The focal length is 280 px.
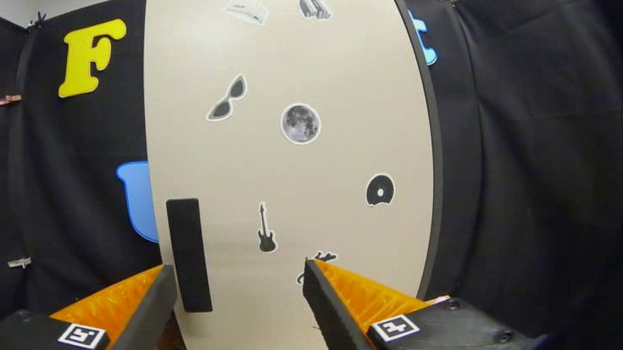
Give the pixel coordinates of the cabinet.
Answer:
(432, 175)

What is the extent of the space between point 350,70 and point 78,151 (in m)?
0.791

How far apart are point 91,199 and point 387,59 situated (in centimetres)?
82.2

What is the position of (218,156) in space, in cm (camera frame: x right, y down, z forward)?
(-8.1, -1.8, 23.2)

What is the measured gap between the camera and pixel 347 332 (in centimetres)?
8.7

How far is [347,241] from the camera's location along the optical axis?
27.5 cm

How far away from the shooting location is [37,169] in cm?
56.5

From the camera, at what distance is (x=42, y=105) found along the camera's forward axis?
1.823 feet

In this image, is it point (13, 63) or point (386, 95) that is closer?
point (386, 95)

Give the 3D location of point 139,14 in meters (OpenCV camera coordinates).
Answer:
(-0.500, -0.576, 0.600)

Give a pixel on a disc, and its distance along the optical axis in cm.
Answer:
(380, 190), 27.8 cm

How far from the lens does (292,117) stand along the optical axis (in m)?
0.250

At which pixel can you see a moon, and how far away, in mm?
(300, 123), 252 mm

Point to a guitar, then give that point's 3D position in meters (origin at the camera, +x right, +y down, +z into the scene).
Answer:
(265, 236), at (-0.040, 0.066, 0.252)

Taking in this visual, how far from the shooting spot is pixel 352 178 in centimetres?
27.0

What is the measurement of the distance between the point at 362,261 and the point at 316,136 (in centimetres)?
15.6

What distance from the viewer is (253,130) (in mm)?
240

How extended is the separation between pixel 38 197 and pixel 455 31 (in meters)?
1.686

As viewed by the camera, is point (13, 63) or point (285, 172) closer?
point (285, 172)

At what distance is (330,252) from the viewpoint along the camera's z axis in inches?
10.68
